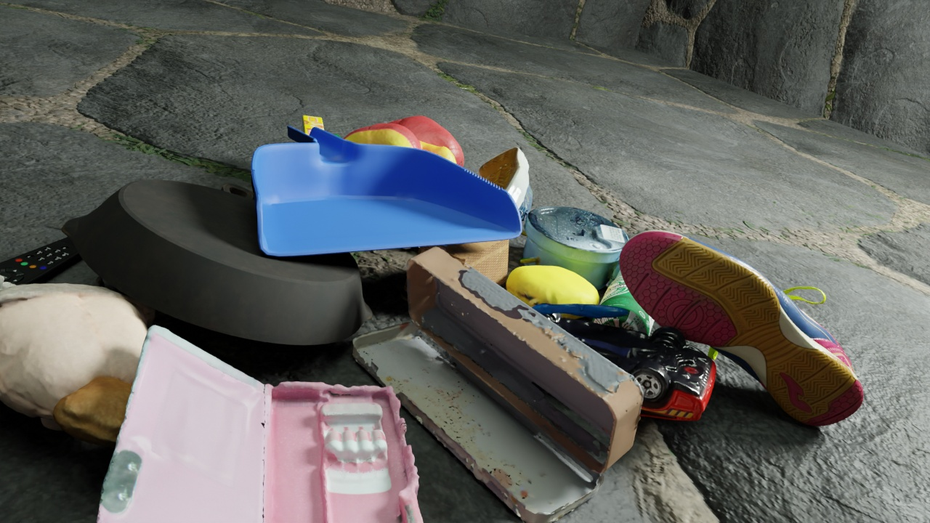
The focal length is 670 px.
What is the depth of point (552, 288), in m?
0.645
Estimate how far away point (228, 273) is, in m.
0.579
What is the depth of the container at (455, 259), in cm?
65.1
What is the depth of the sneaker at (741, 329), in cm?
58.6
